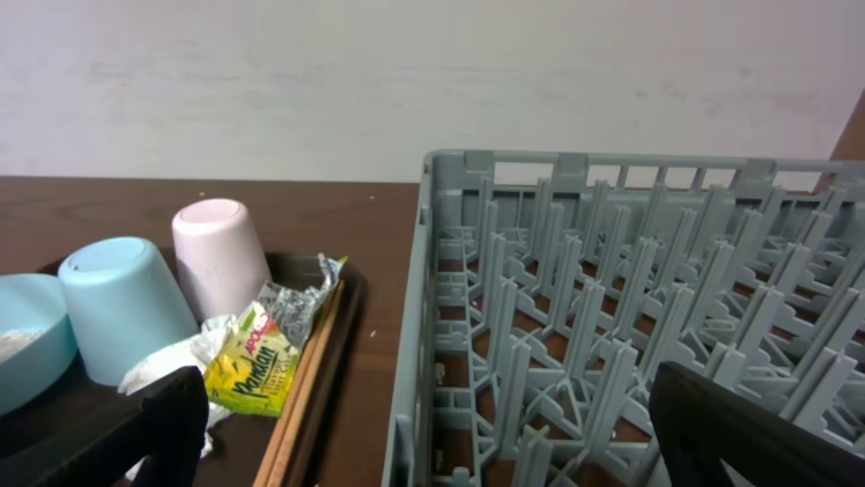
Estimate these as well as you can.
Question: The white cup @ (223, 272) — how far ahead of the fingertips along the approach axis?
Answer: Still 0.223 metres.

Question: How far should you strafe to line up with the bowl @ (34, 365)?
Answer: It comes to 0.250 metres left.

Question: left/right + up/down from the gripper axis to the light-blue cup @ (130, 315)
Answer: Shift 0.195 metres left and 0.090 metres down.

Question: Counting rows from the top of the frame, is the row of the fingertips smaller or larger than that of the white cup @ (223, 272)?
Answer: The row number is larger for the fingertips.

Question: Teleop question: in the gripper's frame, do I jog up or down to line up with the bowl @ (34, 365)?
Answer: For pointing at the bowl @ (34, 365), the required vertical shift in the gripper's frame is down.

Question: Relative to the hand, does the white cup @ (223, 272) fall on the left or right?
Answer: left

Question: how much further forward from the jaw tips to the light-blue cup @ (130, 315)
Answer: 0.164 metres along the approach axis.

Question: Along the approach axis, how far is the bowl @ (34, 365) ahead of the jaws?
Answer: That'd be 0.143 metres.

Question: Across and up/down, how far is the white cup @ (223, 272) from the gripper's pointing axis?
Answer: It's 0.159 metres left and 0.090 metres down in the gripper's frame.

